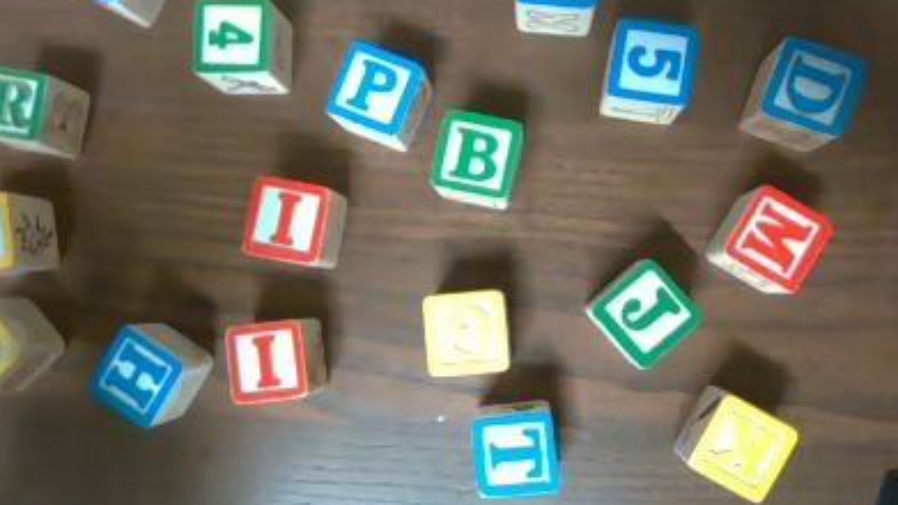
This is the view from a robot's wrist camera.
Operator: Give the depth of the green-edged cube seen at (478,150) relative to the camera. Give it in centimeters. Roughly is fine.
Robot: Estimated at 28 cm.
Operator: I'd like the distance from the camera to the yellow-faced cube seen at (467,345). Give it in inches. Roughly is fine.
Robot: Approximately 11 in.
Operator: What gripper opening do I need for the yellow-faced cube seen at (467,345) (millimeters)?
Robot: It's about 30 mm across.
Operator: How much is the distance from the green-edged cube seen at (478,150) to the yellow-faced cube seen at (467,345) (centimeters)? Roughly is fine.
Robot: Somewhere around 7 cm.
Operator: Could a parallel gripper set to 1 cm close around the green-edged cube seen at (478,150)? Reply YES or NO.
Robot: NO
